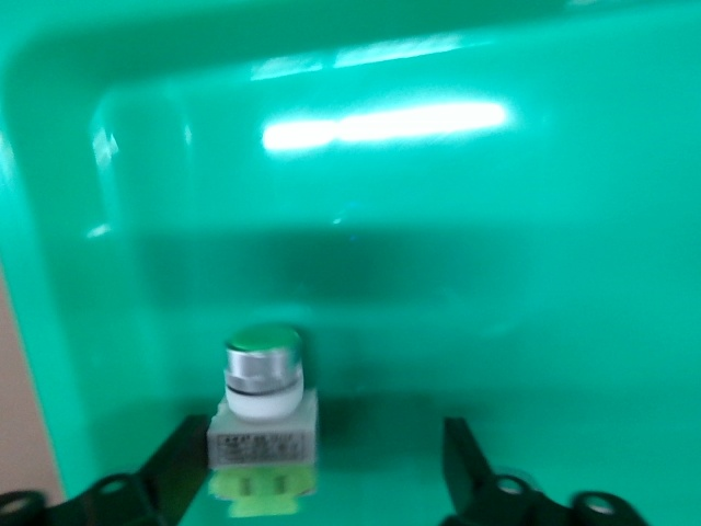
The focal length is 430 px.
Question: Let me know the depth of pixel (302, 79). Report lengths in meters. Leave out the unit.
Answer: 0.150

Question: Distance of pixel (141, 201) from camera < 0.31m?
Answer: yep

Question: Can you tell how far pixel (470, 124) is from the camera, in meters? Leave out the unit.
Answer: 0.151

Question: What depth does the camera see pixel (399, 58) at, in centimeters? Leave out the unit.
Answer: 14.8

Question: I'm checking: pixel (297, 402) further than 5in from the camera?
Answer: yep

